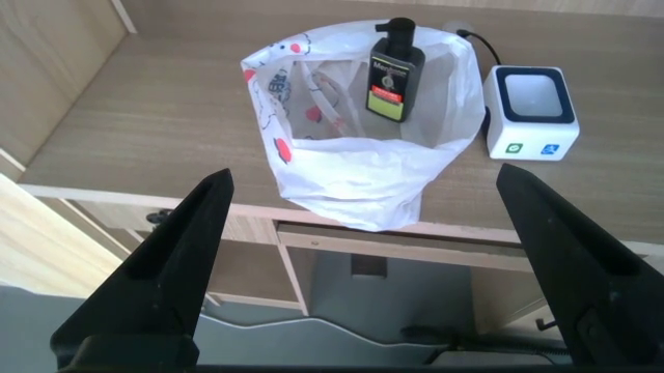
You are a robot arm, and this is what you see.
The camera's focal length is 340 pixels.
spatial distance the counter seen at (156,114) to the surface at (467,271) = 100.1 cm
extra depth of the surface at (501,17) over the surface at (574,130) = 23.1 cm
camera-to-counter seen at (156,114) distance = 50.2 cm
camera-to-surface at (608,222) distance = 41.0 cm
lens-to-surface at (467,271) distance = 111.3 cm
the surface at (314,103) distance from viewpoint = 49.4 cm
